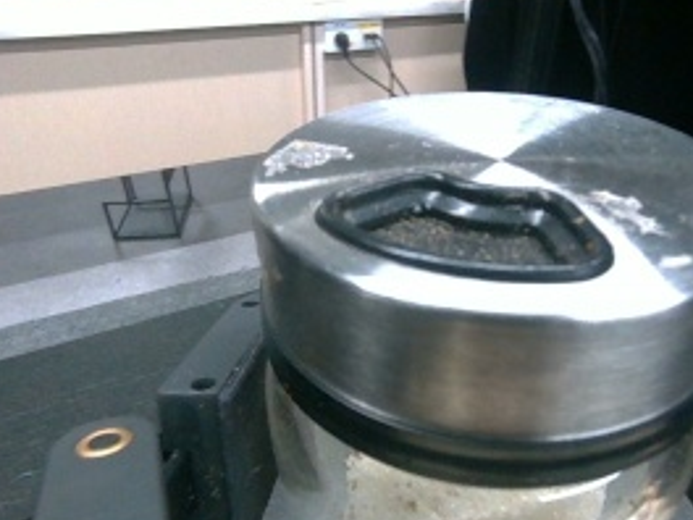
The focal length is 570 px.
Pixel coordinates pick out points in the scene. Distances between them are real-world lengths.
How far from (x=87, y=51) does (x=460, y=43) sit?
1007mm

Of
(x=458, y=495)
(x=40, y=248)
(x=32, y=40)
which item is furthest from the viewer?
(x=40, y=248)

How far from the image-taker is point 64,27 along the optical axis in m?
1.277

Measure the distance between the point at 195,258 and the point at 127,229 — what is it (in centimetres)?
30.1

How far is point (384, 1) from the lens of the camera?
1524 millimetres

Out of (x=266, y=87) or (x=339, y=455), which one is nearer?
(x=339, y=455)

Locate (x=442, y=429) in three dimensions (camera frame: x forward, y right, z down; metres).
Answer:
(0.060, 0.010, 0.018)

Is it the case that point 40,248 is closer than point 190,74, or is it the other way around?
point 190,74

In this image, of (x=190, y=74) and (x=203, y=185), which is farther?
(x=203, y=185)

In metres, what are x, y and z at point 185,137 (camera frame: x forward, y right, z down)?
(1.534, -0.405, -0.311)

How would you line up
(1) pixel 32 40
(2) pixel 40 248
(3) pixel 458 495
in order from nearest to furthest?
(3) pixel 458 495
(1) pixel 32 40
(2) pixel 40 248

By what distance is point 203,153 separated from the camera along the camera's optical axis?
1.579m

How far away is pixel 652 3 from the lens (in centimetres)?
114.2

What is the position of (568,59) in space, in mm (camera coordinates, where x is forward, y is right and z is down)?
(1375, 552, -501)

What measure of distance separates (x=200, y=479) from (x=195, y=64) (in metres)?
1.502

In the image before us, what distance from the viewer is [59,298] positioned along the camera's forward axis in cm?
168.9

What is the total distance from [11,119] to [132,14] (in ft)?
1.145

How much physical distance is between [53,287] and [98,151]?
495mm

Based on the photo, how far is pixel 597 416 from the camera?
0.057 meters

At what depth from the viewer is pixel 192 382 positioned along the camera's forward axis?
0.265 ft

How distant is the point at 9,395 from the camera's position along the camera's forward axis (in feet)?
1.411

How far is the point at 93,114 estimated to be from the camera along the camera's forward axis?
1.416 m

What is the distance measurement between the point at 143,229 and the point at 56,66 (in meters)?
0.737
